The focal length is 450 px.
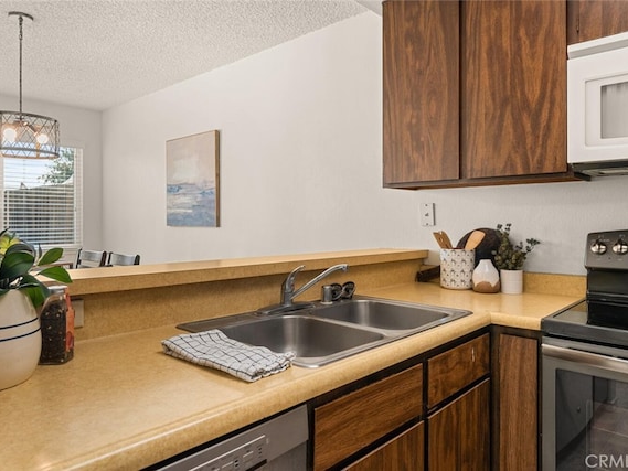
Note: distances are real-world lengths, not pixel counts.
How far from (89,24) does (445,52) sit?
2.27 m

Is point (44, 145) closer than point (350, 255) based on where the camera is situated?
No

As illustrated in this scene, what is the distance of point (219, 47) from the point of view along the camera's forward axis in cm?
319

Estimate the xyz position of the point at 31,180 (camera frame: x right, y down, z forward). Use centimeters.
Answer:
(-293, -57, 468)

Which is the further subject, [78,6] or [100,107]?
[100,107]

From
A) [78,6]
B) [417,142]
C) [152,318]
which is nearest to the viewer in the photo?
[152,318]

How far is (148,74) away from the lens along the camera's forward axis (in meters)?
3.79

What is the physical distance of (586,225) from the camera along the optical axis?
5.99 ft

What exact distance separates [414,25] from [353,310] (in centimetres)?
126

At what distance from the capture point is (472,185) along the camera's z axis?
80.7 inches

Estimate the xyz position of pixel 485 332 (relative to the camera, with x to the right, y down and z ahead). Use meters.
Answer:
(0.58, 0.33, 1.53)

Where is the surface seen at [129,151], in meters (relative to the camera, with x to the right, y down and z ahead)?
(-1.91, -0.87, 4.69)

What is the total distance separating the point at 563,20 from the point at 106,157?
472cm

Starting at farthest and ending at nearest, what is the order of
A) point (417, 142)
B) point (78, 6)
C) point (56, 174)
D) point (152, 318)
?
point (56, 174)
point (78, 6)
point (417, 142)
point (152, 318)

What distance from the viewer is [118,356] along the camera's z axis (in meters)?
1.04

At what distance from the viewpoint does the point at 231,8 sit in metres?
2.61

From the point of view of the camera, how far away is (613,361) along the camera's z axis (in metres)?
1.24

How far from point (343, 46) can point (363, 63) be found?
207 millimetres

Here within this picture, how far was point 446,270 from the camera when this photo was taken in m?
2.06

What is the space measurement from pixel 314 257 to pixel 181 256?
246 centimetres

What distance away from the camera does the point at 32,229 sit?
4.68 metres

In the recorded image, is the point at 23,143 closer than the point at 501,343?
No

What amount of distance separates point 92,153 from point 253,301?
4.33 metres
